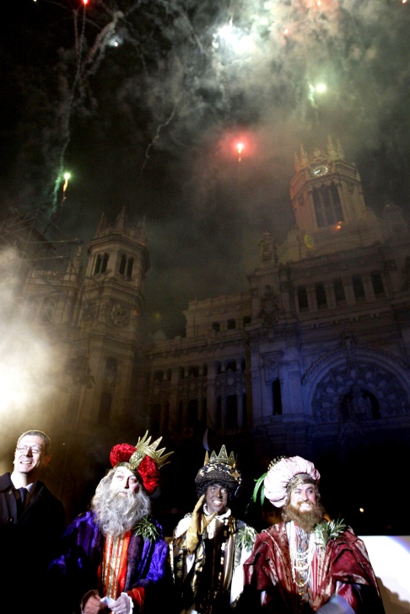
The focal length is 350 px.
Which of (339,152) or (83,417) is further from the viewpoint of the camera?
(339,152)

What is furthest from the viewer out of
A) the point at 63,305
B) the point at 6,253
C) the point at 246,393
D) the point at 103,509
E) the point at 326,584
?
the point at 63,305

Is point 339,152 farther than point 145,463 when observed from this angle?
Yes

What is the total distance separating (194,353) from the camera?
89.7 feet

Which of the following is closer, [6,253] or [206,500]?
[206,500]

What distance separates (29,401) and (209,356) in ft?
40.5

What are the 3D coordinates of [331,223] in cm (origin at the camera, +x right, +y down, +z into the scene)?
(1208, -803, 3306)

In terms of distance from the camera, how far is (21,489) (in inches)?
157

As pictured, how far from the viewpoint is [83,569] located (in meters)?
3.50

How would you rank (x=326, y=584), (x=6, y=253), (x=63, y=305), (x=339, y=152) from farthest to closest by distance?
(x=339, y=152), (x=63, y=305), (x=6, y=253), (x=326, y=584)

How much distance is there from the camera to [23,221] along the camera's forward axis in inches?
615

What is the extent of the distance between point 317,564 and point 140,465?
2138mm

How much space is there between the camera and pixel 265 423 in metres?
20.6

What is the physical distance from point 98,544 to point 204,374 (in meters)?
23.2

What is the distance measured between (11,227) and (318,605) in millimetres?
16677

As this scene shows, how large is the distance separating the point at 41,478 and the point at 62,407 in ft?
14.4

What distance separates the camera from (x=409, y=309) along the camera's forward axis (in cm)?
2044

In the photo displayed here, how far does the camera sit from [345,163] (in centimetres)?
3560

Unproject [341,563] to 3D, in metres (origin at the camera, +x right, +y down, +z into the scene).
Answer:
(1.22, 2.29, 3.23)

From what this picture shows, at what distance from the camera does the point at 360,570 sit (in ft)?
10.3

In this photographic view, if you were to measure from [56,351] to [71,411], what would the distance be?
4.87m

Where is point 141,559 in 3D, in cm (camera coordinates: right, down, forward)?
(-65, 257, 368)

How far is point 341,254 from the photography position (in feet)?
80.7
